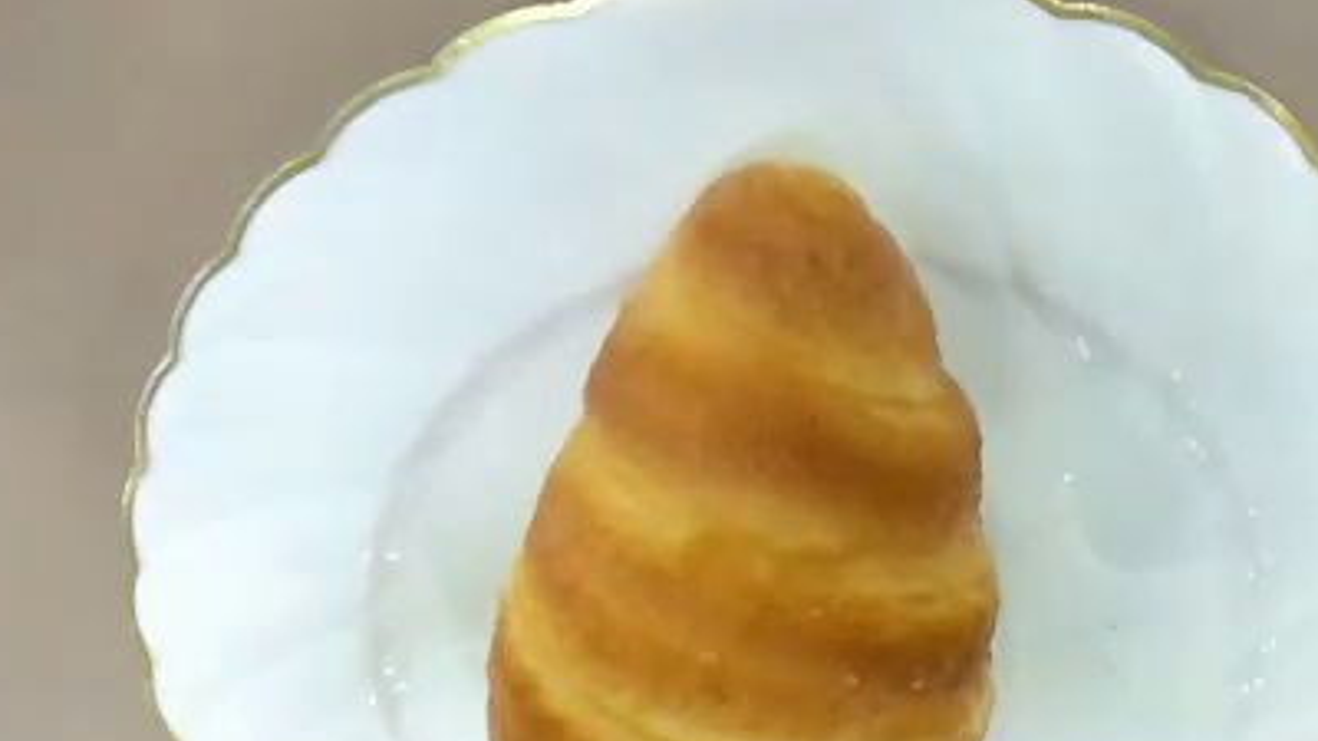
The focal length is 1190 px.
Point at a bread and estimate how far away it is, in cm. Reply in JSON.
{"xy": [743, 587], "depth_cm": 13.4}
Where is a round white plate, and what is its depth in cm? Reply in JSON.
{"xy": [1220, 472], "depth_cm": 15.8}
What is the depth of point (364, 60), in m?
0.154
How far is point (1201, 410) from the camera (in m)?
0.154
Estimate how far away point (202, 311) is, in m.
0.158
